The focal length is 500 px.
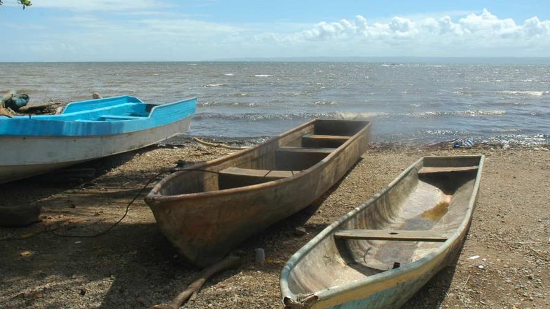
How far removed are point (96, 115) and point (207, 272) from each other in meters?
6.30

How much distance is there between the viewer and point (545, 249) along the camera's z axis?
5.64 metres

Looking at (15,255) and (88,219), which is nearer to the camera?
(15,255)

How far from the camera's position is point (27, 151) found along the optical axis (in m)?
7.08

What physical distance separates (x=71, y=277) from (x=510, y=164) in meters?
8.99

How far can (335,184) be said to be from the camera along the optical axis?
8.46m

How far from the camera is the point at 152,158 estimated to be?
10391mm

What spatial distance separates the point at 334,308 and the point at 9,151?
18.1 ft

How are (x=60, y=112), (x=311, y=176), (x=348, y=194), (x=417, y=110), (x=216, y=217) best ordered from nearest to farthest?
(x=216, y=217), (x=311, y=176), (x=348, y=194), (x=60, y=112), (x=417, y=110)

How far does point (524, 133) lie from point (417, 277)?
14.3 metres

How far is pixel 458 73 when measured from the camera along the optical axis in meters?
67.1

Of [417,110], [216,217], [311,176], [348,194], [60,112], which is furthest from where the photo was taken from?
[417,110]

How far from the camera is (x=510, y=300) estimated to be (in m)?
4.48

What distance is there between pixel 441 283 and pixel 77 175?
232 inches

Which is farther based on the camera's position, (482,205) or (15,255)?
(482,205)

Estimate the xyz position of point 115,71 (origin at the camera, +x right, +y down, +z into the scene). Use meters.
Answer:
(-22.45, -11.68, 69.56)

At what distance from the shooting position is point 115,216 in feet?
21.4

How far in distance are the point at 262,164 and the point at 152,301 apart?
3662mm

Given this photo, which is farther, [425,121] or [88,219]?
[425,121]

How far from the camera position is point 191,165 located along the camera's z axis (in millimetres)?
6168

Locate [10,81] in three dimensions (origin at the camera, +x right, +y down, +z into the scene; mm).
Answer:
(-23707, -6565, 44344)

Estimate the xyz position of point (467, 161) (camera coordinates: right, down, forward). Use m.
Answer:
(3.24, 0.12, 8.35)

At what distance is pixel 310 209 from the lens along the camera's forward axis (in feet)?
23.2
